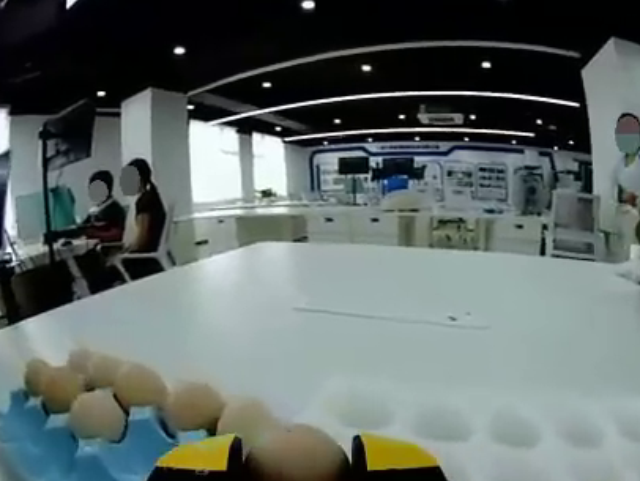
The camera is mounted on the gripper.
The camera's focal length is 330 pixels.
how far the brown egg located at <297, 478> from point <259, 84>
roughly 568.6 centimetres
how far the blue tray located at <63, 442> from point <221, 276>
roughly 60.8 centimetres
how far point <193, 85> from point <511, 395>
roughly 529.9 centimetres
how far point <468, 174> from point <235, 78>
roughly 469.1 centimetres
Distance of the blue tray located at <63, 442> from the lens?
roughly 14.2 centimetres
Say the depth of the brown egg located at <297, 478>.
roughly 8.3 centimetres
Depth estimate for point <235, 78>, please.
roughly 428.5 centimetres
please estimate depth for point <259, 84>
roughly 501.2 centimetres
